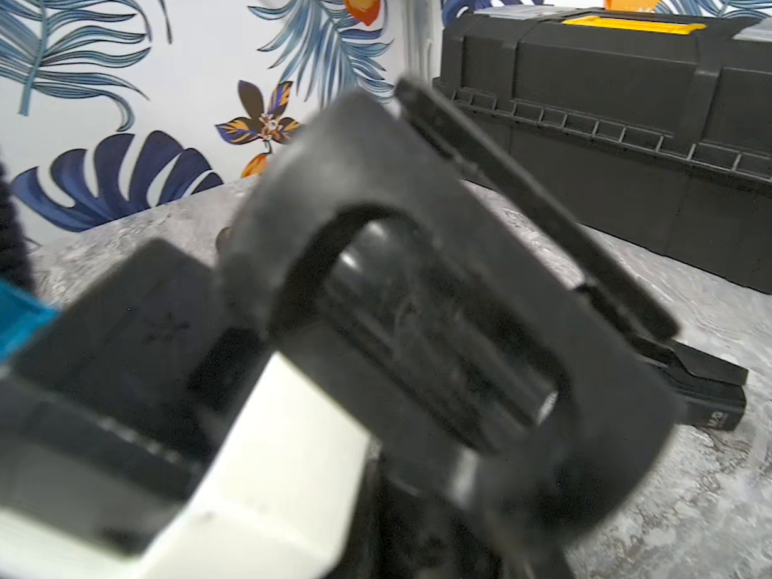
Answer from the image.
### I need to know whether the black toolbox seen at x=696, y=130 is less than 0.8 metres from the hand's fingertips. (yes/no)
Yes.

